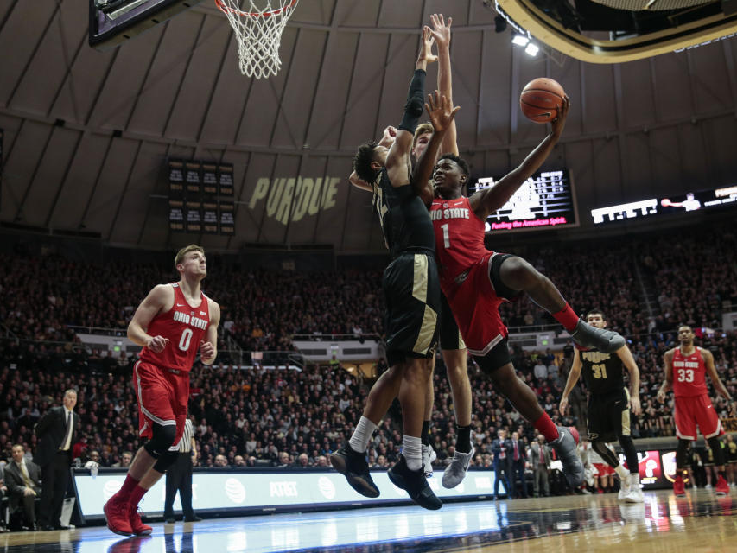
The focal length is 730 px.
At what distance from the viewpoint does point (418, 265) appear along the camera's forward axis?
4591 millimetres

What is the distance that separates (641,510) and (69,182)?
23.7 m

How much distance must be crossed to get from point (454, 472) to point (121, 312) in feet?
69.9

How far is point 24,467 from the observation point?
11.1 metres

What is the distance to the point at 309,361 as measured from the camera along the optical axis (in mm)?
27081

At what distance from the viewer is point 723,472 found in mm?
9508

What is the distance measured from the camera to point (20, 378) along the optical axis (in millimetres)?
17509

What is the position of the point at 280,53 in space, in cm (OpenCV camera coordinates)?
(-285, -723, 2341)

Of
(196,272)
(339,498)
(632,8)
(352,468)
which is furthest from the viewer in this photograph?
(339,498)

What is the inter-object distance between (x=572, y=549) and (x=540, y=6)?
982 cm

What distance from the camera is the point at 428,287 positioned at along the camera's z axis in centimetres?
455

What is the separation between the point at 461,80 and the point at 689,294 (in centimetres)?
1178

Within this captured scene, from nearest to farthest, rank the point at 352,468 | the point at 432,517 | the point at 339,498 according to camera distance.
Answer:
the point at 352,468 < the point at 432,517 < the point at 339,498

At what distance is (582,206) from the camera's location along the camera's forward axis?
3072cm

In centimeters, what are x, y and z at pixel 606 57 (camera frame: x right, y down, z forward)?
(372, -343, 1147)

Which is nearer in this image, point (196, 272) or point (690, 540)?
point (690, 540)

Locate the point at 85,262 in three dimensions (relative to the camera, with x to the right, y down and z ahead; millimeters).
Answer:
(-10708, -538, 27164)

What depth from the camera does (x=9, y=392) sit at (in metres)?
16.4

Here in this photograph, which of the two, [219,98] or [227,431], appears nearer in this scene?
[227,431]

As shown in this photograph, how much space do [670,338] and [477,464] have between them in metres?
10.4

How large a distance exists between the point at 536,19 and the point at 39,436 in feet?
31.5

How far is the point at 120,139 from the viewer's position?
2488 cm

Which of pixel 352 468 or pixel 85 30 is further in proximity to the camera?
pixel 85 30
